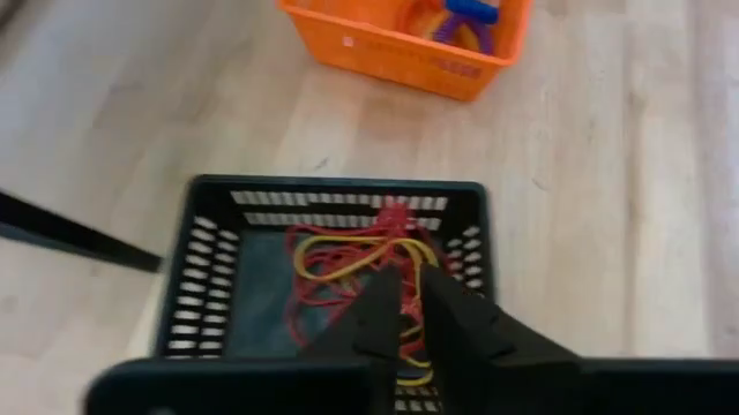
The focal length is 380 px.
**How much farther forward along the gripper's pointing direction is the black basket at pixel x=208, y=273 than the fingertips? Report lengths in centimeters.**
8.1 cm

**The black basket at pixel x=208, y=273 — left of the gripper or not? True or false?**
true

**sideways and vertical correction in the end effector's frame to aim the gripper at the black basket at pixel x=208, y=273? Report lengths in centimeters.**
left by 9.9 cm, then down by 4.5 cm

